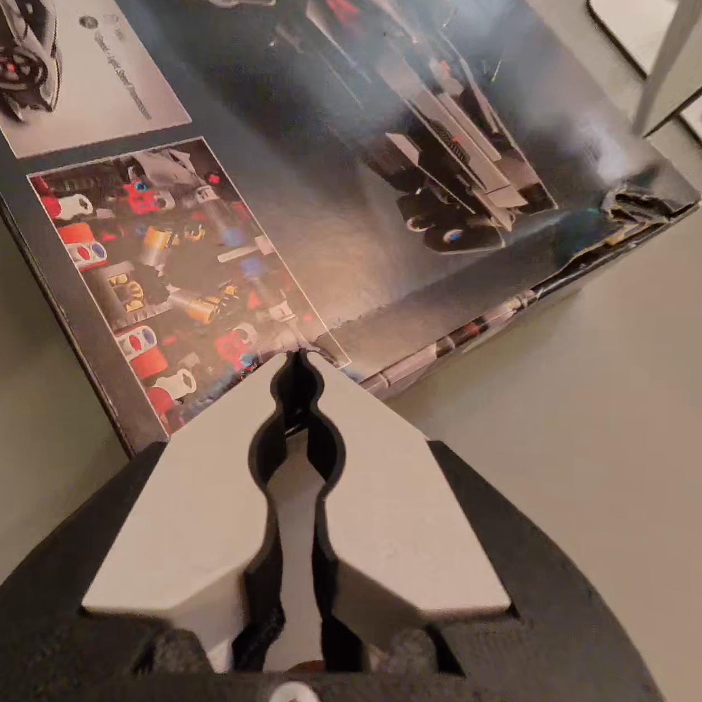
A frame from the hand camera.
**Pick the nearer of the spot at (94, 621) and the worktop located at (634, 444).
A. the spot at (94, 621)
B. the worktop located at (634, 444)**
A

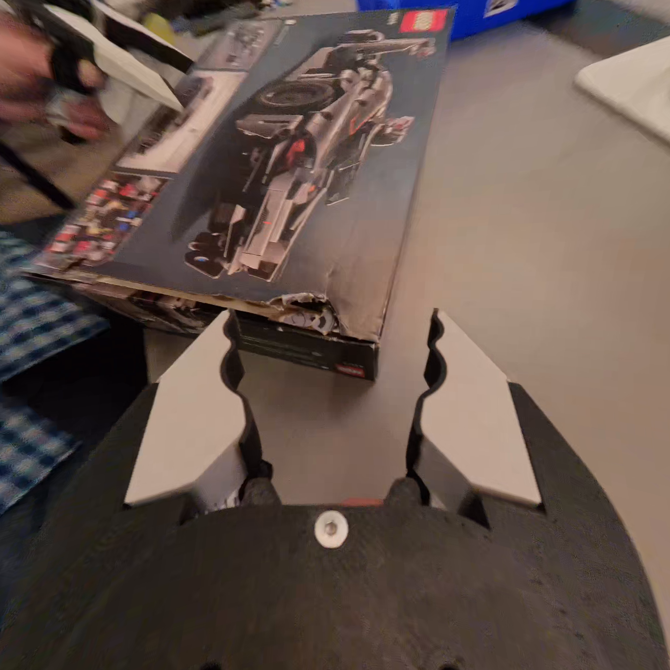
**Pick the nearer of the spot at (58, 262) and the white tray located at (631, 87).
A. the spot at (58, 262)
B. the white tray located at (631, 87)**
A

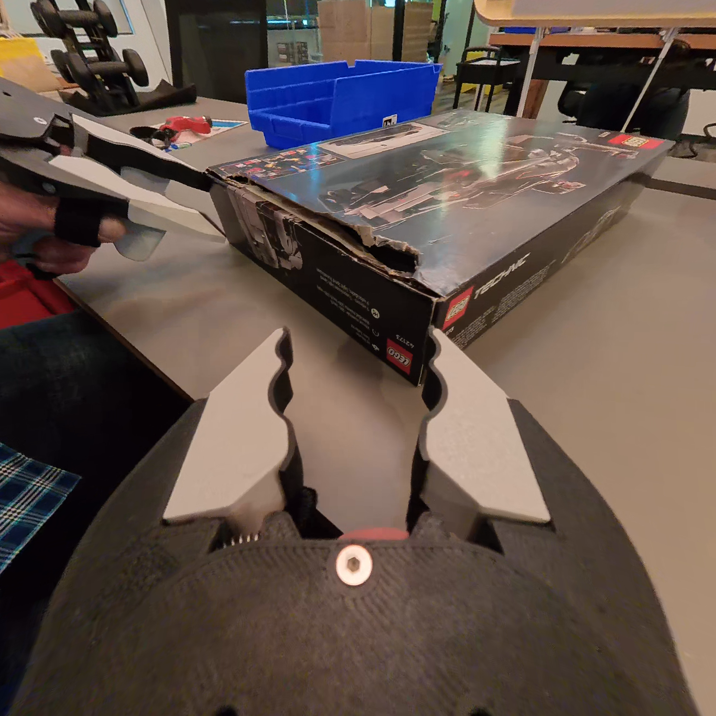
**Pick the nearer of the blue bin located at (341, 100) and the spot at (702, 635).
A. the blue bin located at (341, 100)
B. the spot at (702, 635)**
B

